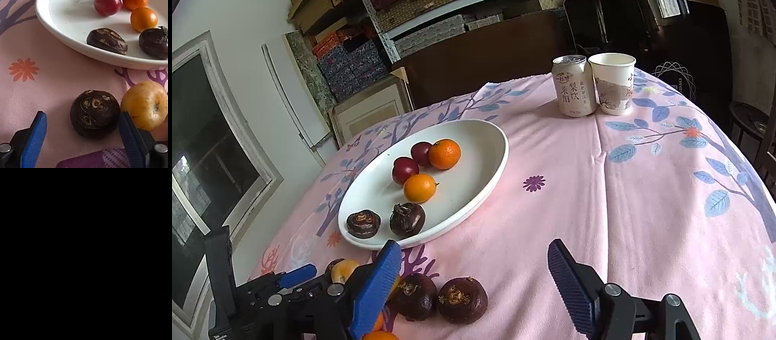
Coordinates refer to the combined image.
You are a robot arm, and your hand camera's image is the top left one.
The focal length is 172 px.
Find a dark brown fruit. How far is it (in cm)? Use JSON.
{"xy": [95, 117], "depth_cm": 12.5}
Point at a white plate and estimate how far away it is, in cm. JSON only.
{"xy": [62, 20], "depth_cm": 23.2}
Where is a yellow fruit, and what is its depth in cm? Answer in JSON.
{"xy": [145, 104], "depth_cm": 11.9}
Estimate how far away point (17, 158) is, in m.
0.072
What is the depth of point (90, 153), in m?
0.126
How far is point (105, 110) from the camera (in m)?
0.128
